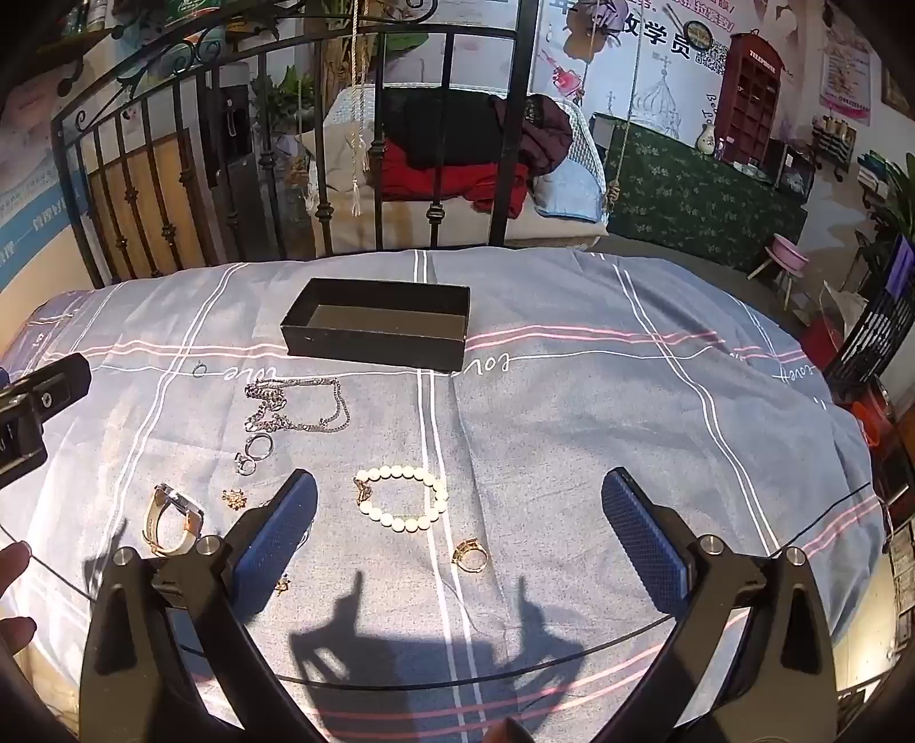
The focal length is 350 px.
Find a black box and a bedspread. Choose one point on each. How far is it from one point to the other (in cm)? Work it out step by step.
Black box: pixel (398, 323), depth ≈ 40.4 cm
Bedspread: pixel (599, 362), depth ≈ 36.2 cm
Offset across the image ≈ 22.7 cm
Depth offset = 40.4 - 36.2 = 4.2 cm
Distance = √(offset across the image² + depth offset²) = √(22.7² + 4.2²) = 23.1 cm
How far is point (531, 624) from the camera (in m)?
0.184
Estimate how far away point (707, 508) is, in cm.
23.9
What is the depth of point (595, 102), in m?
1.642
